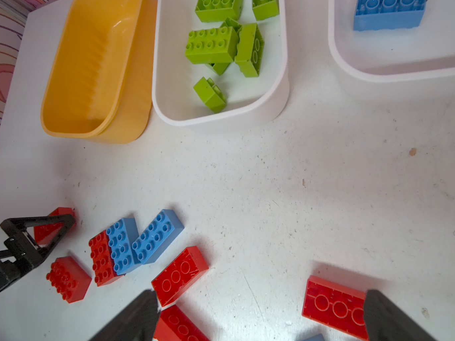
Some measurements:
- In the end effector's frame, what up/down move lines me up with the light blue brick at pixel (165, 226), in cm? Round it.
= 9 down
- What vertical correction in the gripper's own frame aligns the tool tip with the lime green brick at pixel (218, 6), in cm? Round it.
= 15 up
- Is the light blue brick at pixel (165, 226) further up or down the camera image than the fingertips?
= up
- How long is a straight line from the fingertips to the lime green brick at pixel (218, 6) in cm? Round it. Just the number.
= 35
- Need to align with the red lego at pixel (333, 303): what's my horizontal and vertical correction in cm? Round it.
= 7 to the right, 10 down
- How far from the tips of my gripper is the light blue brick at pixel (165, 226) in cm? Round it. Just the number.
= 22
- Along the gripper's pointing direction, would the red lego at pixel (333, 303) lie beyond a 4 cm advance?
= yes
